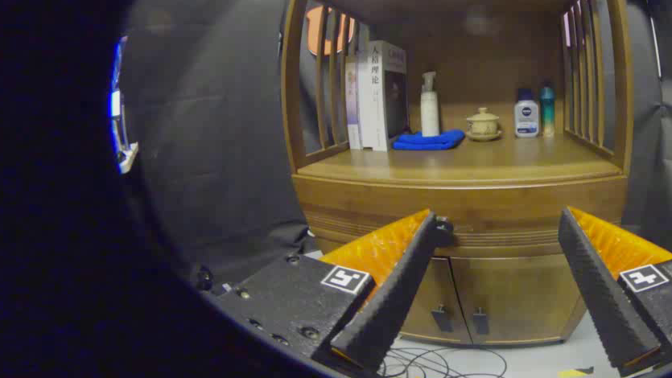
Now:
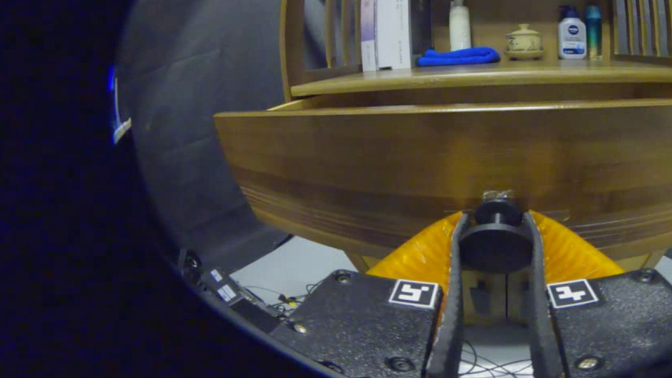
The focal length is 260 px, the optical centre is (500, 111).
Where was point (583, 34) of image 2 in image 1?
[536, 115]
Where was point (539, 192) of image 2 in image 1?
[453, 225]
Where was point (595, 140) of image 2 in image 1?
[473, 206]
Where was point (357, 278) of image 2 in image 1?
on the gripper
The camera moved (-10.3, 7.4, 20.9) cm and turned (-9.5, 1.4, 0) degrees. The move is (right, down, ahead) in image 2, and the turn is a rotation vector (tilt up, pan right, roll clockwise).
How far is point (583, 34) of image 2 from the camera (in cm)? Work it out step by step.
In image 1: (536, 115)
Lens distortion: too large to triangulate
Depth by eye ≈ 55.9 cm
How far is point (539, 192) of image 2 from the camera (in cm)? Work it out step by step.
In image 1: (453, 225)
Lens distortion: too large to triangulate
Depth by eye ≈ 15.7 cm
